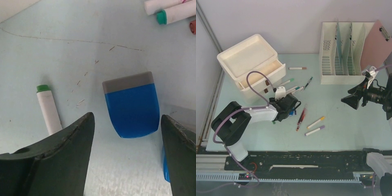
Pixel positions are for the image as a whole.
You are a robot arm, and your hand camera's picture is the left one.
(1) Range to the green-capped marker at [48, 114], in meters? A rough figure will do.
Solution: Depth: 0.17 m.
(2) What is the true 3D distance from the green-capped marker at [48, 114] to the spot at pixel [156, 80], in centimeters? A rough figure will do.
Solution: ~11 cm
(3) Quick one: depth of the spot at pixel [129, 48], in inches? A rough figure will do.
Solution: About 6 in.
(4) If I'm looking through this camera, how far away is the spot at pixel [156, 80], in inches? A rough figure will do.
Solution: Close to 6 in.
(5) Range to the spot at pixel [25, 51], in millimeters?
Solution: About 189 mm from the camera.
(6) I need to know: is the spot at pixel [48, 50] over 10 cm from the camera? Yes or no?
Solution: Yes
